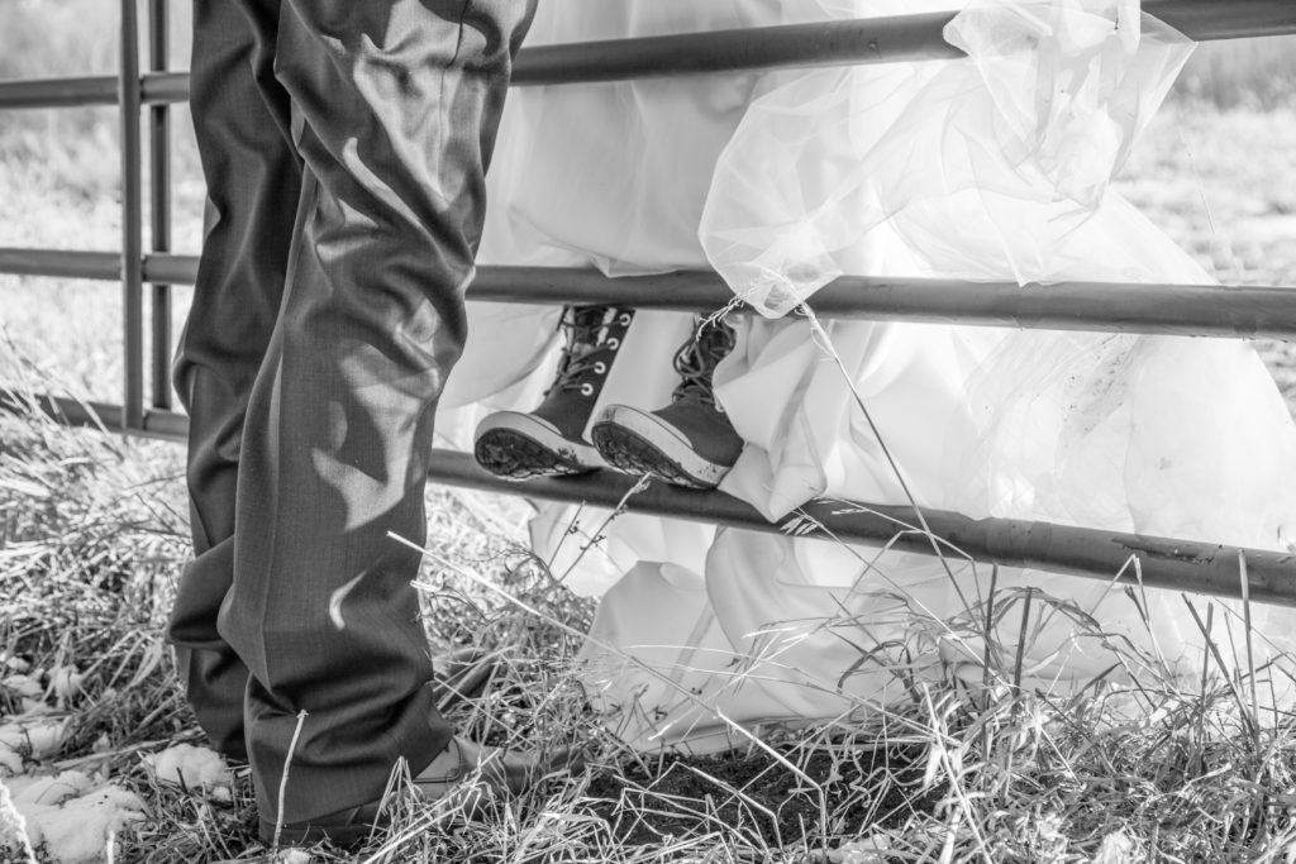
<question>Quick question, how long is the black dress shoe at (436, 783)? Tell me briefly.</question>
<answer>About 0.29 metres, I think.</answer>
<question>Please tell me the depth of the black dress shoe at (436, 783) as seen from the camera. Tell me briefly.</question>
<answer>Roughly 1.77 metres from the viewpoint.</answer>
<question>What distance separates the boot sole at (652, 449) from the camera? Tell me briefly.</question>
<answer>Estimated at 1.83 metres.</answer>
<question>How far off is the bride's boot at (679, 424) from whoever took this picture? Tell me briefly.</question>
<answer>That's 1.88 metres.</answer>
